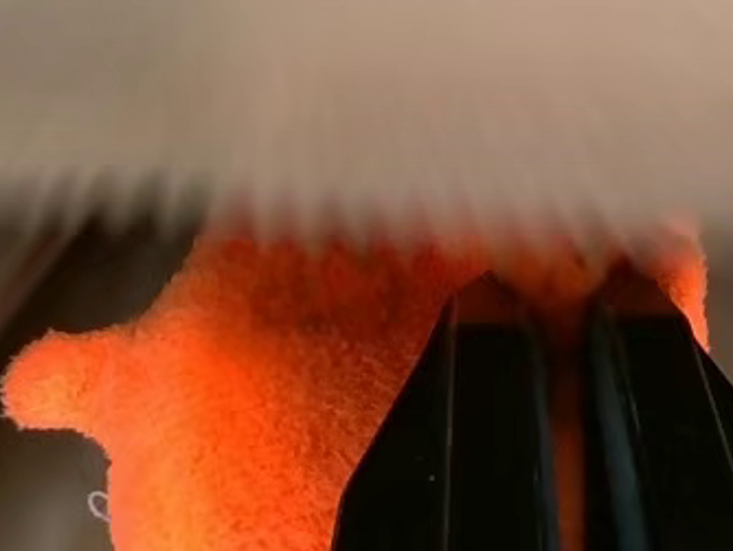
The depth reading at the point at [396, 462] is 0.069 m.
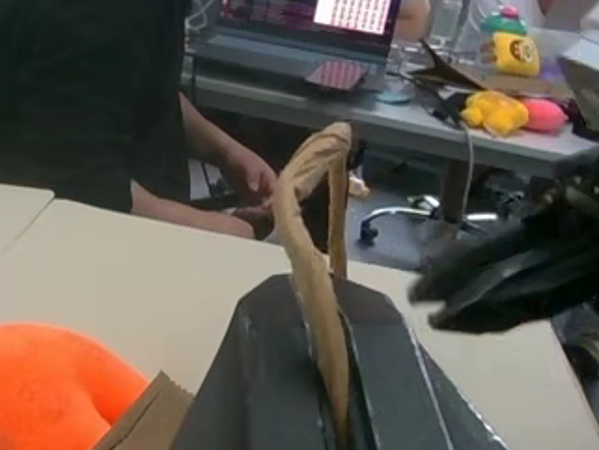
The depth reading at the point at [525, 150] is 1.047 m.
